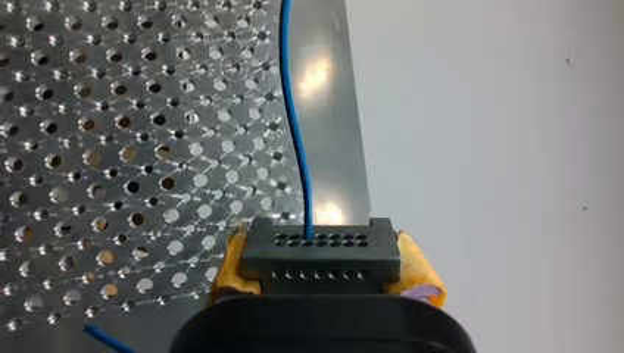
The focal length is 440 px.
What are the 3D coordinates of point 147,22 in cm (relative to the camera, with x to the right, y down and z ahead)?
(-10.2, -10.2, 27.3)

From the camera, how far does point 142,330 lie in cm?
26.7

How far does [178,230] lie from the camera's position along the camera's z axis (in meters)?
0.274

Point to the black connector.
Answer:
[320, 255]

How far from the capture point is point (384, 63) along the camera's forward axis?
12.49 inches

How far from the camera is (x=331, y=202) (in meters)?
0.301

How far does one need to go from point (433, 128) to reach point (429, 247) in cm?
8.8

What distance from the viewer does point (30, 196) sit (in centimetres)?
25.3

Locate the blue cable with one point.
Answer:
(308, 199)

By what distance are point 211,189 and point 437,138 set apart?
16.9cm

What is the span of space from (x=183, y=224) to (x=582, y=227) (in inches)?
12.63

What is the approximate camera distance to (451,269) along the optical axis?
335 mm

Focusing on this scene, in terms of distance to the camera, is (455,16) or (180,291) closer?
(180,291)

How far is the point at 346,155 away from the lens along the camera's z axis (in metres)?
0.305

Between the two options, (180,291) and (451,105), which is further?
(451,105)

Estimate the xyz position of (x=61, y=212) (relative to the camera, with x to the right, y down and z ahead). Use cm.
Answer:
(-14.6, 1.4, 25.7)

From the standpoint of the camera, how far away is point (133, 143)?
268mm

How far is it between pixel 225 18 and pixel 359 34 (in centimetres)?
9.3

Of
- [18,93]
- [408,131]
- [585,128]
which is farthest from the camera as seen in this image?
[585,128]
